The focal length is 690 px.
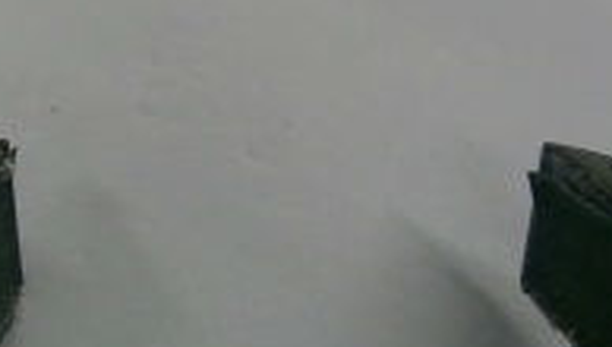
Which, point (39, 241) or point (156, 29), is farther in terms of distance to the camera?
point (156, 29)

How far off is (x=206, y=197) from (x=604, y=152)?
7.6 cm

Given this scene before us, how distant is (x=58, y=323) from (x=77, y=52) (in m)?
0.050

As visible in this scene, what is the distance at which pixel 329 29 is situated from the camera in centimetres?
13.6

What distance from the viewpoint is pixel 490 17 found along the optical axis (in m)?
0.147

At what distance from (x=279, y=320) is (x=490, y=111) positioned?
0.059m

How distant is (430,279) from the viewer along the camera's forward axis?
11.6 cm

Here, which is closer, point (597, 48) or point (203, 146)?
point (203, 146)

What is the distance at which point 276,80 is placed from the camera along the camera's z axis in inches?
5.02

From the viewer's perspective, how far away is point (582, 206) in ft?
0.278

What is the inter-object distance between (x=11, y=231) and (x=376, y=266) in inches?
2.29

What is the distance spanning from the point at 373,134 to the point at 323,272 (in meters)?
0.029

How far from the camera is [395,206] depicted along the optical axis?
0.120 m

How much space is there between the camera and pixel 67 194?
108 millimetres

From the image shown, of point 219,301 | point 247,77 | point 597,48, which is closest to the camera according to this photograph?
point 219,301

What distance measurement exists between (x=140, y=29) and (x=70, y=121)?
24 mm

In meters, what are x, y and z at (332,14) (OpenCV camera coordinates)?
(0.005, -0.032, 0.138)

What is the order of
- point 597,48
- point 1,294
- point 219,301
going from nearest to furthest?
1. point 1,294
2. point 219,301
3. point 597,48

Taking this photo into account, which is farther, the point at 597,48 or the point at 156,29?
the point at 597,48

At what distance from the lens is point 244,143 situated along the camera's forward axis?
4.70 inches

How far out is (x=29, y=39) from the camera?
0.393 ft

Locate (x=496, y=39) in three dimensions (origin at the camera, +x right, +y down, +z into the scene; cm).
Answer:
(3.8, -2.7, 14.4)

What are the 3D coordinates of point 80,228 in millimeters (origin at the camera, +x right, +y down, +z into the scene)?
(-36, 9, 106)
